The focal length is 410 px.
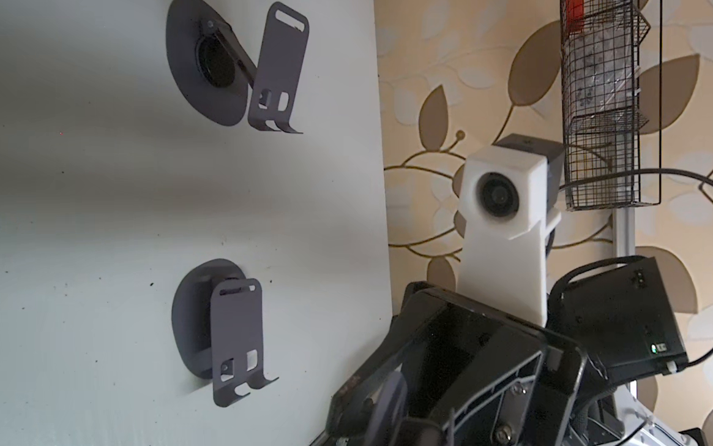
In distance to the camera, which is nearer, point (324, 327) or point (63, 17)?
point (63, 17)

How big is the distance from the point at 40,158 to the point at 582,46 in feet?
1.90

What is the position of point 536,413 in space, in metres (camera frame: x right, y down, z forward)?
(0.090, 0.090, 0.185)

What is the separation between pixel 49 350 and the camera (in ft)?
0.80

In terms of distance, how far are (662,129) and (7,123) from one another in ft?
2.52

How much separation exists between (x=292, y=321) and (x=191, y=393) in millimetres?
136

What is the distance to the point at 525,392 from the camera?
0.572 feet

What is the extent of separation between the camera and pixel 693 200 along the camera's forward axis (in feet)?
1.93

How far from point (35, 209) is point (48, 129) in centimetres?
4.0

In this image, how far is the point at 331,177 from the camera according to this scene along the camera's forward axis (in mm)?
543

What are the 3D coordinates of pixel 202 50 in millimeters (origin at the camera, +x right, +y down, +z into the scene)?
(-109, -118, 356)

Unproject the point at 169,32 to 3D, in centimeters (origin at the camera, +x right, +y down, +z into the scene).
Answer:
(-12.2, -12.0, 33.3)

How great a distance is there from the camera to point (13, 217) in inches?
9.36

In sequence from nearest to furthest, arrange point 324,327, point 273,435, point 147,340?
point 147,340
point 273,435
point 324,327

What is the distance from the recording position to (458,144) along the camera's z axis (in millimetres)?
759

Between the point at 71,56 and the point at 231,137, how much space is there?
12.1cm

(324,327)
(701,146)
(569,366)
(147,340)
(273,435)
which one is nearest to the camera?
(569,366)

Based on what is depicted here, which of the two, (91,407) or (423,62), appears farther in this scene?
(423,62)

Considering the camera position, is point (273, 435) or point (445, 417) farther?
point (273, 435)

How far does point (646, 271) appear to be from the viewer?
0.23m

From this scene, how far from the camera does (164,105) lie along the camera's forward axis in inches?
12.68

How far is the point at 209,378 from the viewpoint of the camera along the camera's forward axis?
13.08 inches

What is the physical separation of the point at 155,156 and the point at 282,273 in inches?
6.31
